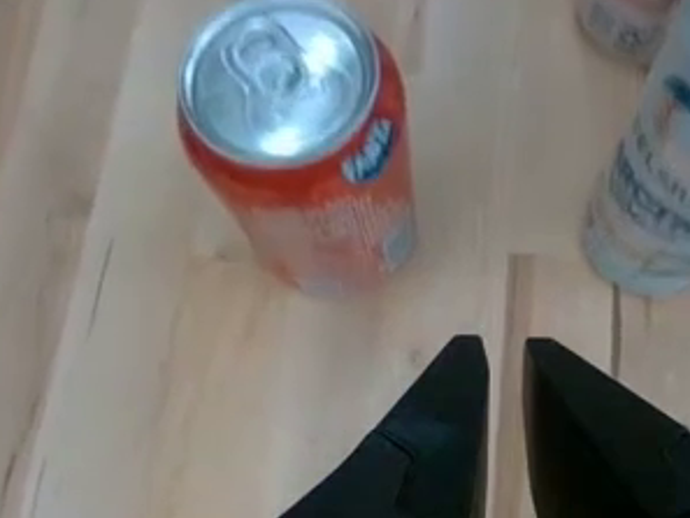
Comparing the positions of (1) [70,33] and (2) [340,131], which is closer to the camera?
(2) [340,131]

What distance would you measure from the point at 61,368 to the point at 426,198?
0.528ft

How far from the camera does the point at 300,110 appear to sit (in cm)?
20.4

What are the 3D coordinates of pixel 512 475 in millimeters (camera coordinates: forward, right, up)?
(282, 64, -82)

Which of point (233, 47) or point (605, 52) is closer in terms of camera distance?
point (233, 47)

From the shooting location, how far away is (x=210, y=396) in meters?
0.31

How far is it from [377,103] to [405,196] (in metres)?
0.06

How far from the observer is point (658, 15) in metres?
0.29

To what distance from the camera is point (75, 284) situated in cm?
32.6

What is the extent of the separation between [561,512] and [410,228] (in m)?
0.21

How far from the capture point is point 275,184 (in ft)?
0.67

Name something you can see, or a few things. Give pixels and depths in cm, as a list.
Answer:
- orange Fanta can (296, 140): 20.2 cm

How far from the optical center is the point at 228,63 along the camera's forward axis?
21.1 centimetres

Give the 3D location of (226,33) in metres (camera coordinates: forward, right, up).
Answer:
(0.213, -0.032, 0.062)

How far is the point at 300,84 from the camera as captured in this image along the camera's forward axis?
0.21 m

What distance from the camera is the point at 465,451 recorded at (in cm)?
7.0

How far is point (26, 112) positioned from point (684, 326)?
0.30m

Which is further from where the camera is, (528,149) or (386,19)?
(386,19)
